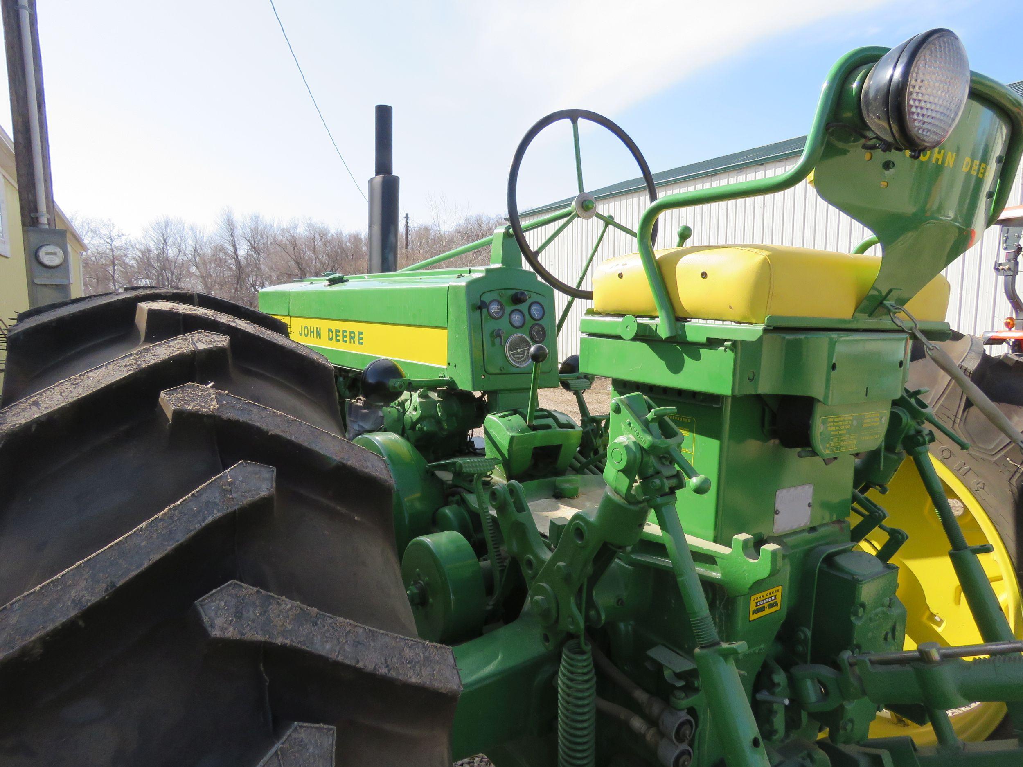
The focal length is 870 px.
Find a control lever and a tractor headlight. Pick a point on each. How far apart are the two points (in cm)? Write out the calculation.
Control lever: at (535, 381), depth ≈ 181.4 cm
Tractor headlight: at (918, 90), depth ≈ 106.5 cm
Difference in the image plane ≈ 57.1 cm
Depth difference = 181.4 - 106.5 = 74.9 cm
Total distance = √(difference in the image plane² + depth difference²) = √(57.1² + 74.9²) = 94.2 cm
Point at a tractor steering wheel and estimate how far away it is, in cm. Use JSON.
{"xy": [579, 201], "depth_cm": 198.7}
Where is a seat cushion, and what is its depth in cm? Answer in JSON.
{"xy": [753, 285], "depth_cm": 122.7}
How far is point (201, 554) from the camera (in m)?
0.803
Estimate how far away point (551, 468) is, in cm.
195.1
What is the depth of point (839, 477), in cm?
148.5
